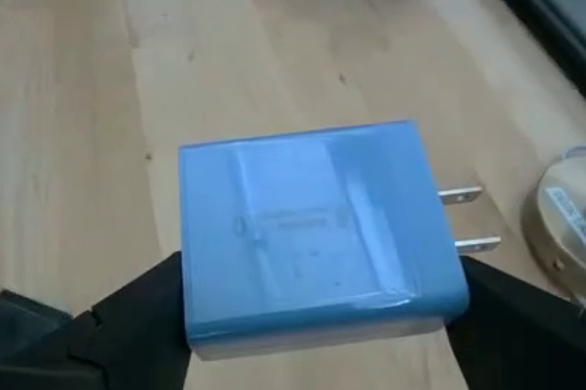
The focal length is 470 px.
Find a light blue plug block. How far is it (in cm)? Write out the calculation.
Pixel: (322, 266)
Endpoints: (182, 254), (447, 224)
Size in pixels = sqrt((447 - 182)**2 + (254 - 224)**2) = 267 px
Real size ~ 5.0 cm
Distance from the camera = focal length * real size / size in pixels = 470 * 5.0 / 267 = 8.8 cm
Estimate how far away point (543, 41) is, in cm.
35.1
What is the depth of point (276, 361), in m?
0.202
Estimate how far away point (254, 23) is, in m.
0.330
